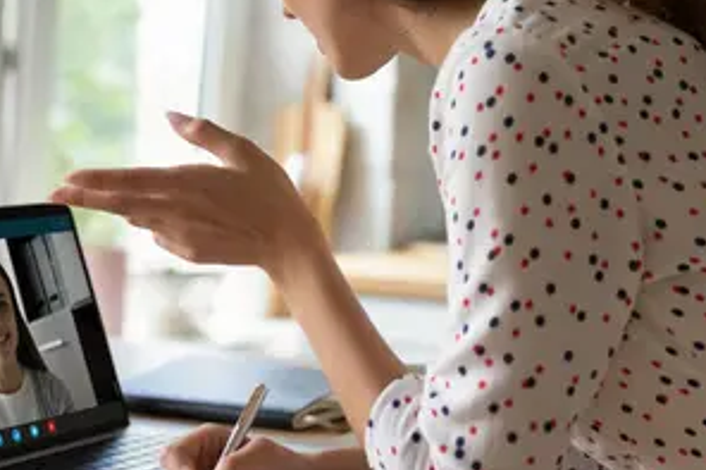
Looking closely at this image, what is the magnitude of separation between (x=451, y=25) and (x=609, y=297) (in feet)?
1.09

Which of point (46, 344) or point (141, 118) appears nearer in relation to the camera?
point (46, 344)

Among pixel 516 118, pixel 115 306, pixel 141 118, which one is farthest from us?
pixel 141 118

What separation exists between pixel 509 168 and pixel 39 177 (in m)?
2.24

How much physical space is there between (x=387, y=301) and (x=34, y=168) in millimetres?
697

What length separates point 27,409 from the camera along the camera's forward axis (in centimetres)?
168

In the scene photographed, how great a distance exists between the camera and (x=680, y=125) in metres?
1.32

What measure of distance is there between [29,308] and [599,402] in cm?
58

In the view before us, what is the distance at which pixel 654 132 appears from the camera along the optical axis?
1.30 meters

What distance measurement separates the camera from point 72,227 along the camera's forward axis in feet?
6.01

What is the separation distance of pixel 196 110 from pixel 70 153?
19.4 inches

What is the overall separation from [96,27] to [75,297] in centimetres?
184

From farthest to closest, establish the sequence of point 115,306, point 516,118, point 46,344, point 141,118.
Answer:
1. point 141,118
2. point 115,306
3. point 46,344
4. point 516,118

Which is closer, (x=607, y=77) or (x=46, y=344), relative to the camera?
(x=607, y=77)

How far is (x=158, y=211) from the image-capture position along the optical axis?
4.89 feet

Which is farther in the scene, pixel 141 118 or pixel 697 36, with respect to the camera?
pixel 141 118

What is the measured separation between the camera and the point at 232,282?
13.0 feet

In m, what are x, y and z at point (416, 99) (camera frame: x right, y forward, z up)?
(0.13, 4.02, 0.28)

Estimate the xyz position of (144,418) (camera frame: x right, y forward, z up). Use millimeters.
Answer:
(-204, 1909, -179)

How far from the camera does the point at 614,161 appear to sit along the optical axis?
1270mm

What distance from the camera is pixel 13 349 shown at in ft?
5.52

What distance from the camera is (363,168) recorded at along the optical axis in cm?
397

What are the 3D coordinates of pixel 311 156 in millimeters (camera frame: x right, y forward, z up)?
(-85, 3959, 160)
